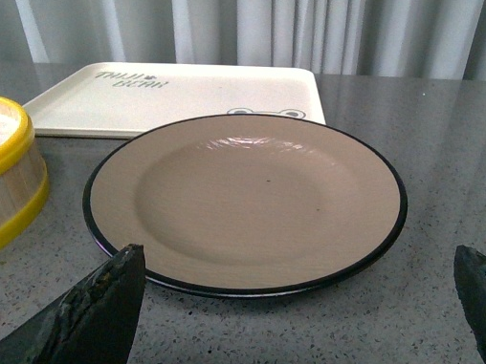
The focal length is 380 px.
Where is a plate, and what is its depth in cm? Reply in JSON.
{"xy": [246, 204], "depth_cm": 30.1}
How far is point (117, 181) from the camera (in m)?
0.275
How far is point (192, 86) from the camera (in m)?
0.600
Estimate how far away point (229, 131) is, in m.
0.359
